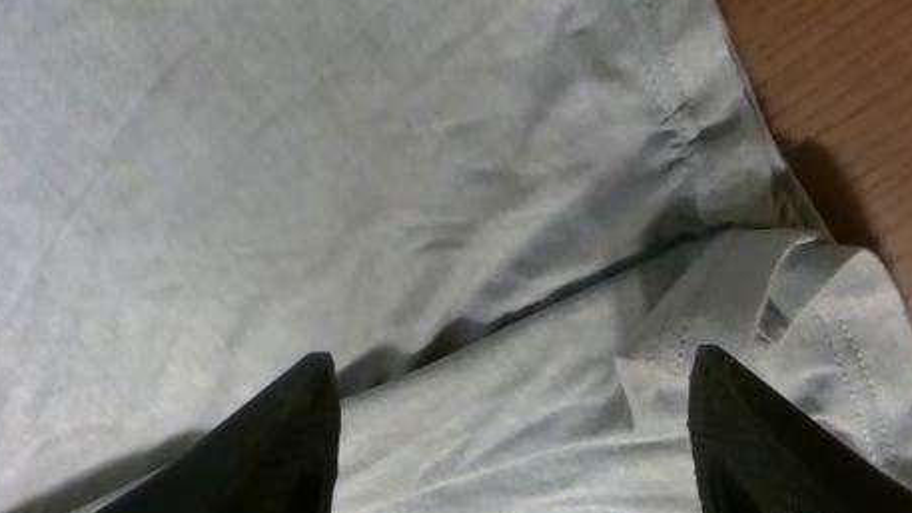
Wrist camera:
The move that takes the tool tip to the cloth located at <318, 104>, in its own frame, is 0.06 m left, 0.01 m up and 0.11 m forward.
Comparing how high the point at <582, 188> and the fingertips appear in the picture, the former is higher.
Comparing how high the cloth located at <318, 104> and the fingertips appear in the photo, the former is higher.
